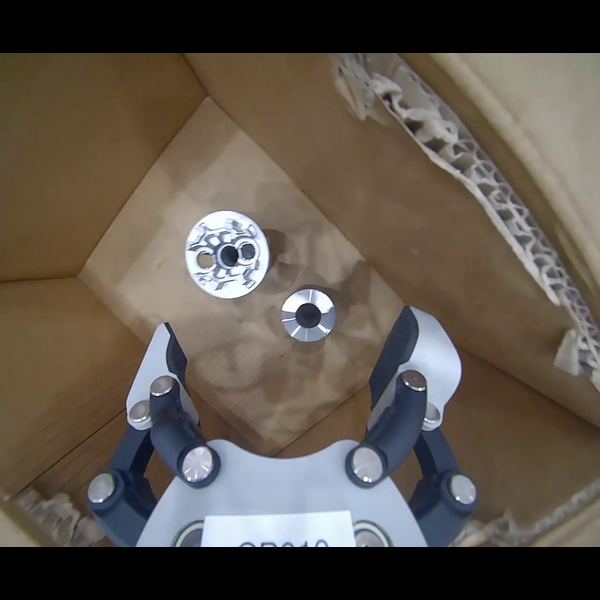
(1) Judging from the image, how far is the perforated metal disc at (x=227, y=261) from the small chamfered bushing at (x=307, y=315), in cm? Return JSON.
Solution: {"answer_cm": 6.9}
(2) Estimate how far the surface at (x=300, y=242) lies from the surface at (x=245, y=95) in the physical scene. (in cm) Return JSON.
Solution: {"answer_cm": 11.0}
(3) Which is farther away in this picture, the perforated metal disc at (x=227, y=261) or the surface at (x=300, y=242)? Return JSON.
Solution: {"answer": "surface at (x=300, y=242)"}
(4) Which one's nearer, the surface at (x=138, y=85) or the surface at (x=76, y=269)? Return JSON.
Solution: {"answer": "surface at (x=138, y=85)"}
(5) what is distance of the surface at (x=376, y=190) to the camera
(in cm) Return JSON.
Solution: {"answer_cm": 9.1}
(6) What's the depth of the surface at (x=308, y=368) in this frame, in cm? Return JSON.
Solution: {"answer_cm": 22.5}
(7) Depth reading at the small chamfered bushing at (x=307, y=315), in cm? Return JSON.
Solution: {"answer_cm": 16.7}
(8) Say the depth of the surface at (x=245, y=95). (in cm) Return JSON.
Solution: {"answer_cm": 12.0}
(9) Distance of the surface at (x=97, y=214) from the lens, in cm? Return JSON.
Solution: {"answer_cm": 19.1}
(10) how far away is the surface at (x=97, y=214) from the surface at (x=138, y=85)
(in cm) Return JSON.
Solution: {"answer_cm": 11.4}
